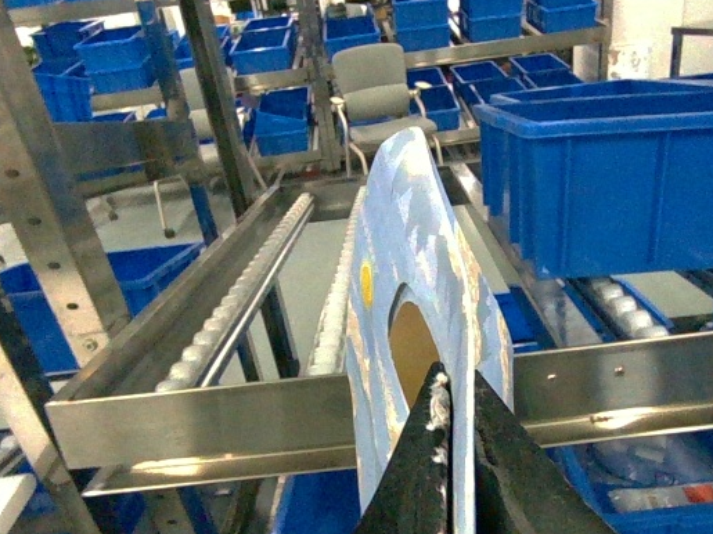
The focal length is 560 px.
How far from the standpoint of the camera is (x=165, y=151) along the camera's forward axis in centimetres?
104.4

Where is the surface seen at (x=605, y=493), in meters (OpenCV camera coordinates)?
(0.455, 0.415, 0.986)

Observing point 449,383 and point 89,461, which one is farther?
point 89,461

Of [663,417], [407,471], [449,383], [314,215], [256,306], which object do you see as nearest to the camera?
[407,471]

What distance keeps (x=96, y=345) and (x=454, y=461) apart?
2.106 feet

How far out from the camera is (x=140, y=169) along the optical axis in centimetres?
97.1

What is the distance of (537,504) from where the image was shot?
6.5 centimetres

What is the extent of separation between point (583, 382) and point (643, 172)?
23.1 centimetres

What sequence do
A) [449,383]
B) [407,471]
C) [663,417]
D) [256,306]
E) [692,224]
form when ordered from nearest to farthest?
[407,471]
[449,383]
[663,417]
[692,224]
[256,306]

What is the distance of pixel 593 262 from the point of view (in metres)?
0.600

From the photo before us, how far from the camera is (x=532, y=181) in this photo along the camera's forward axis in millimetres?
593

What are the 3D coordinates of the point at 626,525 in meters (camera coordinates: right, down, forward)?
(0.386, 0.371, 0.771)

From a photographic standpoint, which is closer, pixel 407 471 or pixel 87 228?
pixel 407 471

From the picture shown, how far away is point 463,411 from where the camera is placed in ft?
0.267

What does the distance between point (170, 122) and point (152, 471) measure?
729mm

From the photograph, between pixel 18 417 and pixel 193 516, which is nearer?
pixel 18 417

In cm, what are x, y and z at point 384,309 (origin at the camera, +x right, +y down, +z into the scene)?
(0.7, 1.0, 14.0)

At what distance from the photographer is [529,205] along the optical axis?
616mm

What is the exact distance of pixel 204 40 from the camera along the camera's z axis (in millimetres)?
1081

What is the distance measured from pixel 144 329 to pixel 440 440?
63.9cm

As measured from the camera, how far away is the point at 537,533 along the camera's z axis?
0.062 meters

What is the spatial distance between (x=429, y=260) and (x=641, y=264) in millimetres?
572
